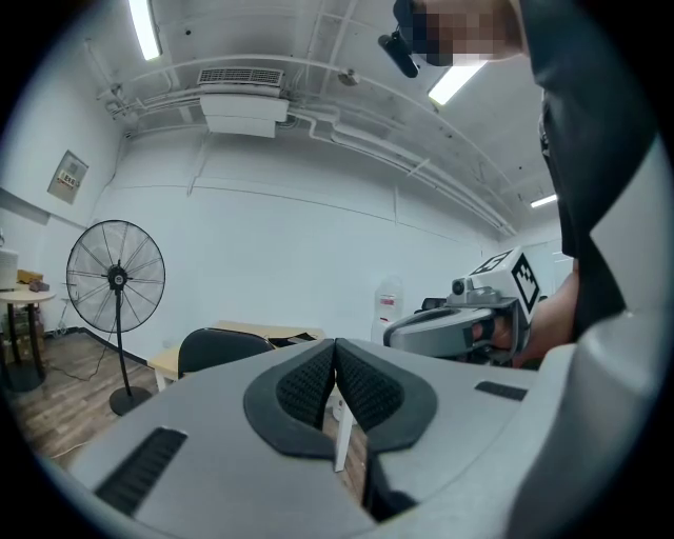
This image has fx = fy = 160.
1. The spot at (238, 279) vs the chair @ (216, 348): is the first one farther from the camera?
Yes
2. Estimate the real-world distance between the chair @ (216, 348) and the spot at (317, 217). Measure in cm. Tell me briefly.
The 3D distance between the chair @ (216, 348) and the spot at (317, 217) comes to 163.8 cm.
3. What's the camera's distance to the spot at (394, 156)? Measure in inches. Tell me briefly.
The spot at (394, 156) has a depth from the camera of 69.0 in.
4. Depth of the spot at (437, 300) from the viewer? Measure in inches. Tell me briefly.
From where the picture was taken, the spot at (437, 300) is about 70.0 in away.
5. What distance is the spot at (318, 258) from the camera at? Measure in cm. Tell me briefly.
The spot at (318, 258) lies at roughly 179.0 cm from the camera.
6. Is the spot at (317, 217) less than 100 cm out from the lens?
No
